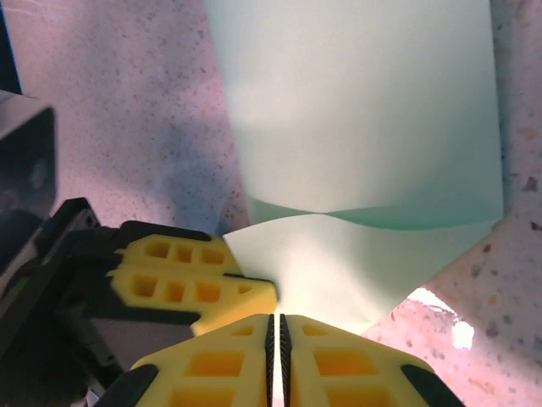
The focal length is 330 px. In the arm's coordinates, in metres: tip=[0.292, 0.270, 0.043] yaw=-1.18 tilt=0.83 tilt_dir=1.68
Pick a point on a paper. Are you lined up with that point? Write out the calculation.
Paper: pixel (362, 101)
Spot straight below the gripper: (345, 289)
Offset right in the image ≈ 0.002 m
Offset up in the image ≈ 0.062 m
Image right, in the arm's axes = (cos(yaw), sin(yaw)) = (cos(-1.18), sin(-1.18)) = (0.381, -0.925)
Image up, in the arm's axes = (-sin(yaw), cos(yaw)) = (0.925, 0.381)
Move = offset right × image right + offset up × image up = 0.002 × (0.381, -0.925) + 0.062 × (0.925, 0.381) = (0.058, 0.022) m
New position = tip + move = (0.292, 0.270) + (0.058, 0.022) = (0.350, 0.292) m
Distance to move = √(0.058² + 0.022²) = 0.062 m
Lined up (within 0.02 m)? 0.062 ≥ 0.02, so no
